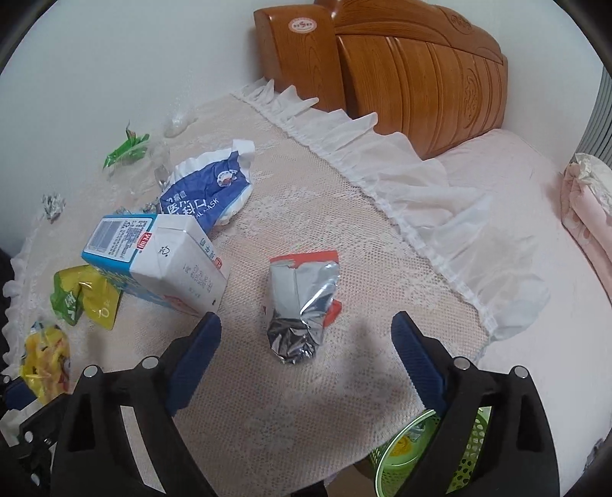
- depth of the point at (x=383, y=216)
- 18.7 centimeters
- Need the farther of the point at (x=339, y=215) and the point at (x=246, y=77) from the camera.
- The point at (x=246, y=77)
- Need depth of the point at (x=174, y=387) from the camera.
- 6.3 centimeters
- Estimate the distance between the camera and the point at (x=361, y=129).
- 25.2 centimeters
